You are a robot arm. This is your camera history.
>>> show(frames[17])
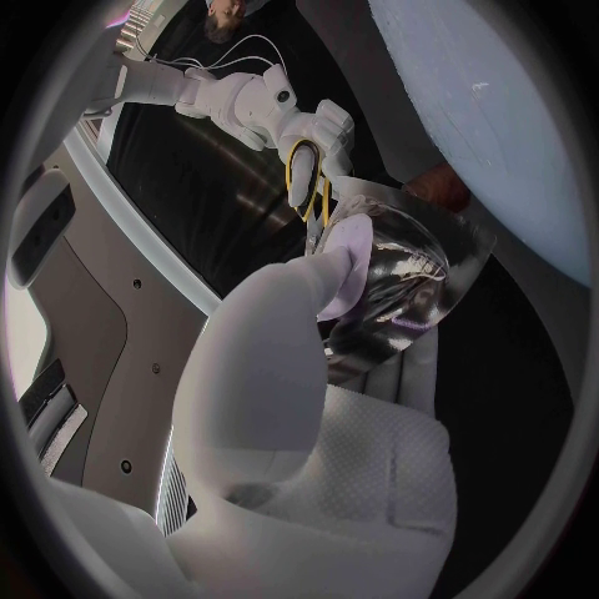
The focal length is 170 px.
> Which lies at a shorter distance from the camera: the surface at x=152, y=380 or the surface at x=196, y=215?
the surface at x=152, y=380
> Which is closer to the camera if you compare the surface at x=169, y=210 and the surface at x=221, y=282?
the surface at x=169, y=210
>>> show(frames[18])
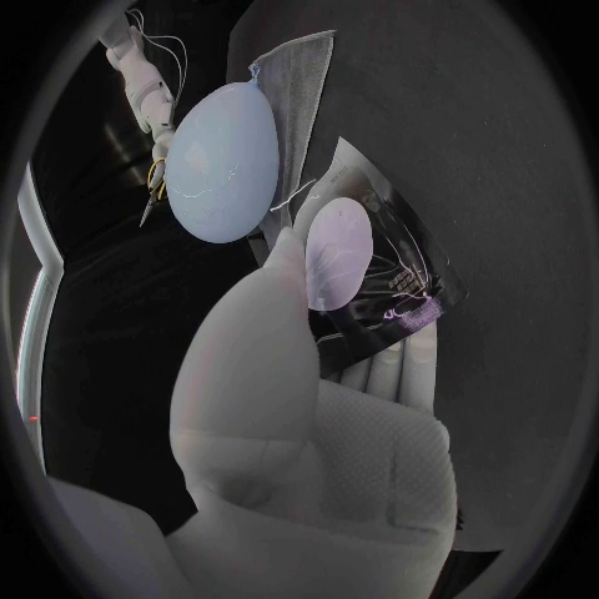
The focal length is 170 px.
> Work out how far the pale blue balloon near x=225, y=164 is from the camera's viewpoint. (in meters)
0.164 metres
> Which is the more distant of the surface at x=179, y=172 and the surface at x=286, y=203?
the surface at x=286, y=203
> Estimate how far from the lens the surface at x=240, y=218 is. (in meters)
0.211 metres
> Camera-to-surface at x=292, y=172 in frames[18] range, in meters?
0.210 metres
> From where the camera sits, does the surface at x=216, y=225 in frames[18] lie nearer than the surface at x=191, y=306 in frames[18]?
yes
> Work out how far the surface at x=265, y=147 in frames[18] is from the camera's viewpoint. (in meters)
0.179 metres
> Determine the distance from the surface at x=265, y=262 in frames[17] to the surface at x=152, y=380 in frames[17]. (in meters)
1.179 metres
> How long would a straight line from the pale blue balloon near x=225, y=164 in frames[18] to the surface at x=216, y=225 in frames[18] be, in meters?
0.067 metres
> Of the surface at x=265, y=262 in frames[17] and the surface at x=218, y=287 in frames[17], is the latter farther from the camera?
yes
